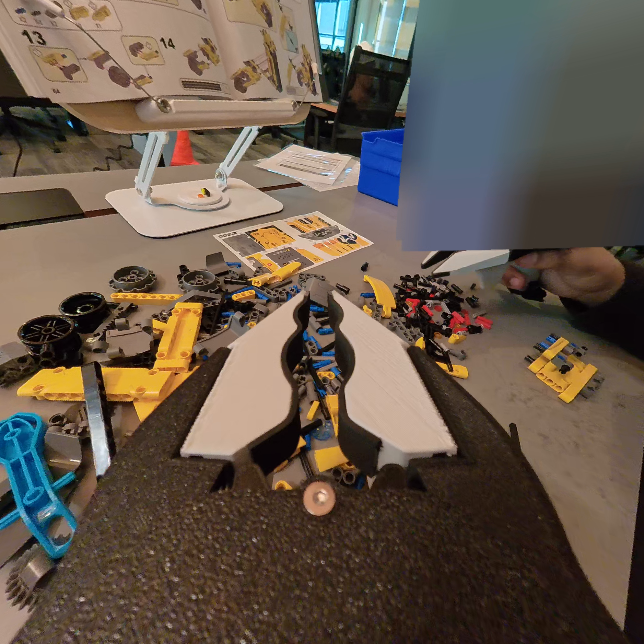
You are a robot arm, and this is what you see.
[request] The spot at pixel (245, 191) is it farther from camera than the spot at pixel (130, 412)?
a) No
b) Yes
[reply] b
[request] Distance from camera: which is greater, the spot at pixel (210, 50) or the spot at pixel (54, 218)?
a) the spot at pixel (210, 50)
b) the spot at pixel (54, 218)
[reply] b
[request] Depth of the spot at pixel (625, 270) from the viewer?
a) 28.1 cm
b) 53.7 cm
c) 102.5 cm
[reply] a
